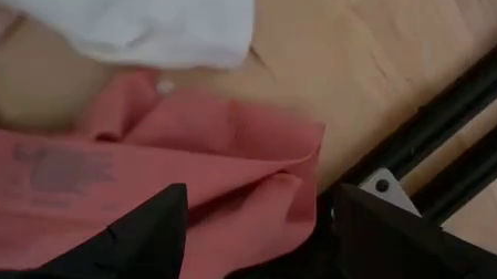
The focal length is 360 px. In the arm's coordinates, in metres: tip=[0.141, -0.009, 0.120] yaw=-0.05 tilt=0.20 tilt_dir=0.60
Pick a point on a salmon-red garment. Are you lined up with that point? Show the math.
Salmon-red garment: at (109, 195)
Spot straight below the gripper: (213, 122)
Offset right in the image ~ -0.060 m
Offset up in the image ~ -0.033 m
Image right, in the arm's axes = (cos(yaw), sin(yaw)) = (cos(-0.05), sin(-0.05)) = (0.999, -0.050)
Image up, in the arm's axes = (-sin(yaw), cos(yaw)) = (0.050, 0.999)
Move = offset right * image right + offset up * image up = -0.060 * (0.999, -0.050) + (-0.033) * (0.050, 0.999) = (-0.062, -0.030) m
New position = tip + move = (0.141, -0.009) + (-0.062, -0.030) = (0.079, -0.039) m
Length of the move = sqrt((-0.062)**2 + (-0.030)**2) = 0.069 m
Lined up (within 0.02 m)? 0.069 >= 0.02, so no
